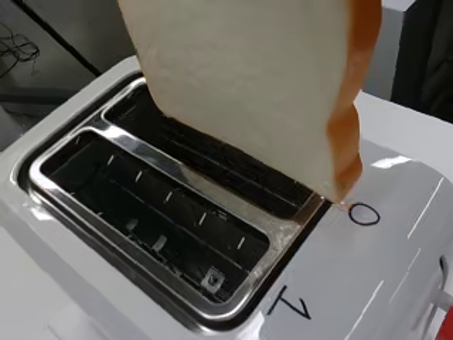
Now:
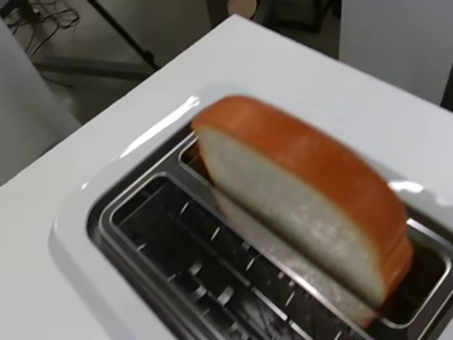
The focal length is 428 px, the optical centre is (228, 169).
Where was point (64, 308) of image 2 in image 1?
[17, 303]
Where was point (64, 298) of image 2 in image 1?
[17, 294]
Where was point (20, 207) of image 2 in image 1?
out of view
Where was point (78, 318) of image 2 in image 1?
[32, 311]
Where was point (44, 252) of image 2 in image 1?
out of view
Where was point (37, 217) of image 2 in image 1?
out of view
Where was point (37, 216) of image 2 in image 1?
out of view
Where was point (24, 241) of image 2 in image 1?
out of view
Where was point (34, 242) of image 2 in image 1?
out of view
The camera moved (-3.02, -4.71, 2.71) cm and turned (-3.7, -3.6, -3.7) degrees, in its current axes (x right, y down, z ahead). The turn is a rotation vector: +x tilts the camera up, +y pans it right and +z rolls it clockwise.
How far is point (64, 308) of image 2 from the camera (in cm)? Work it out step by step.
Same point in image 1: (17, 303)
Lens distortion: small
Without the rotation = (17, 303) rotated by (3.7, 3.6, 3.7) degrees = (46, 258)
Disparity in y = 258 - 308 = -50 px
Pixels from centre = 258 - 169 = 89 px
Depth = (focal length * move down - pixels from centre * move ahead) / disparity = (428 * (-4.71) - 89 * 2.71) / (-50) = (-2015.88 - 241.19) / (-50) = -2257.07 / (-50) = 45.1 cm
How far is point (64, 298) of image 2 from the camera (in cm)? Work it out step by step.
Same point in image 1: (17, 294)
Lens distortion: small
Without the rotation = (17, 294) rotated by (3.7, 3.6, 3.7) degrees = (46, 249)
Disparity in y = 249 - 298 = -49 px
Pixels from centre = 249 - 169 = 80 px
Depth = (focal length * move down - pixels from centre * move ahead) / disparity = (428 * (-4.71) - 80 * 2.71) / (-49) = (-2015.88 - 216.8) / (-49) = -2232.68 / (-49) = 45.6 cm
